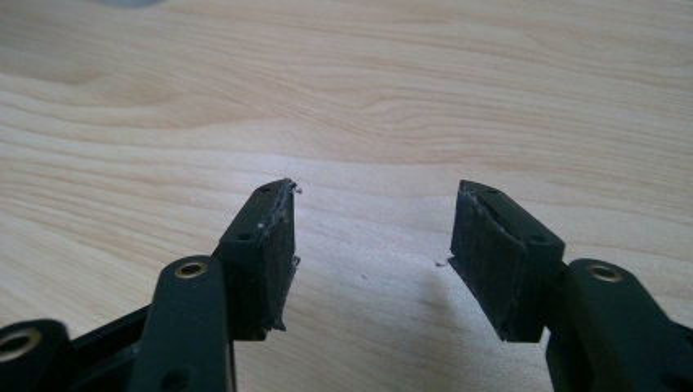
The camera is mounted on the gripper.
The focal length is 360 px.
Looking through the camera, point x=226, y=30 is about 0.206m away.
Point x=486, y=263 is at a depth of 0.085m.
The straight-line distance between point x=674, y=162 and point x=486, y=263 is 0.117m.
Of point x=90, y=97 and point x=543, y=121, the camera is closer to point x=543, y=121.
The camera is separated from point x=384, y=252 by 0.128m.
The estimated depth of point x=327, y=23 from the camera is 0.203m.
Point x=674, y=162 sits 0.142m from the camera.
